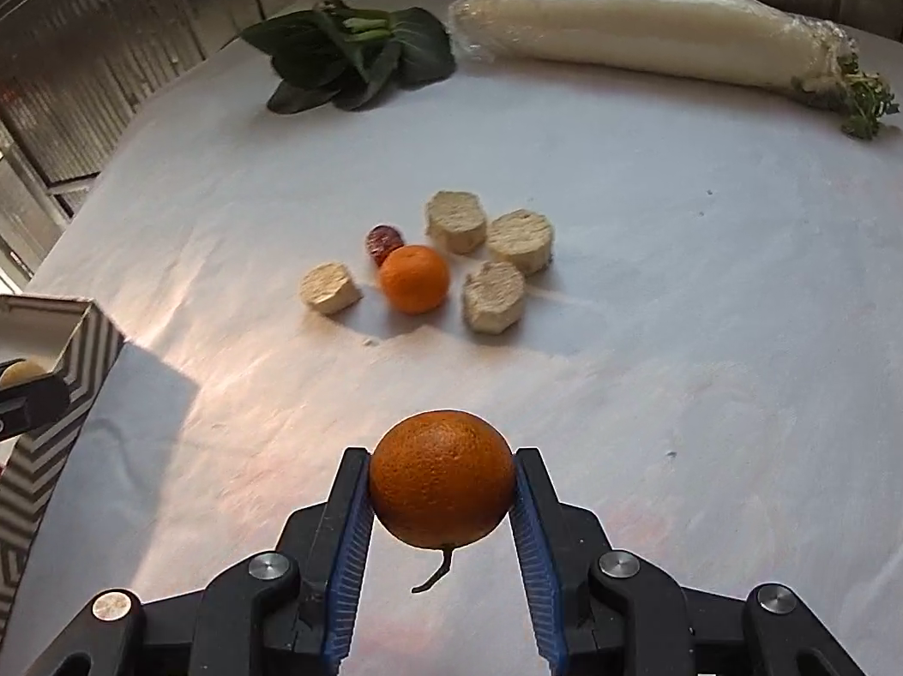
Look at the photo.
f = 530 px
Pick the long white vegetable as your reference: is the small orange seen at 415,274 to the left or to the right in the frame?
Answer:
left
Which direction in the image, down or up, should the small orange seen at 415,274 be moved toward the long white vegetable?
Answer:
up
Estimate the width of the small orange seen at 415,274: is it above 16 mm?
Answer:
yep
